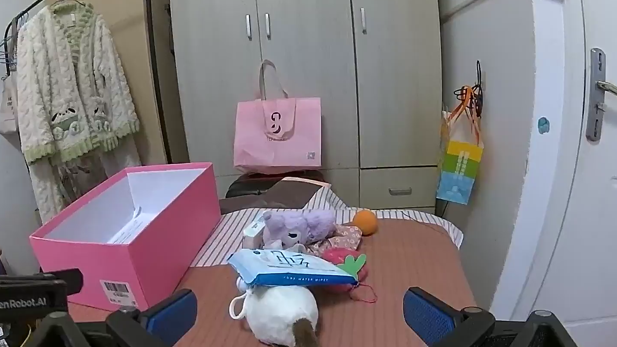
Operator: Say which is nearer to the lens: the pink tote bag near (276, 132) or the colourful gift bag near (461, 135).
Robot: the colourful gift bag
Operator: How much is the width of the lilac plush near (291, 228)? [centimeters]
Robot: 4.3 centimeters
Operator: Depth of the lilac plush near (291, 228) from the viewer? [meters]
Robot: 0.412 meters
